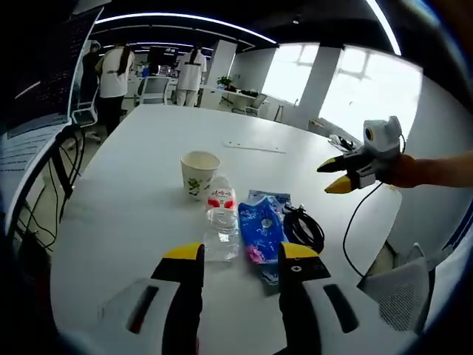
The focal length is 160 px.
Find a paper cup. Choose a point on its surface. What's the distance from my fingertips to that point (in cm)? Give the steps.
Where the fingertips would meet: pixel (238, 236), depth ≈ 12.4 cm
Paper cup: pixel (196, 177), depth ≈ 26.7 cm
Ahead = object depth - fingertip depth = 26.7 - 12.4 = 14.3 cm
Right of the fingertips ≈ -7.7 cm
Down from the fingertips ≈ -4.8 cm
Distance = √(ahead² + right² + down²) = √(14.3² + (-7.7)² + (-4.8)²) = 16.9 cm
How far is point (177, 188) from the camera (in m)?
0.31
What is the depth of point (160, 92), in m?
2.00
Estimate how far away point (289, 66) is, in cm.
319.4
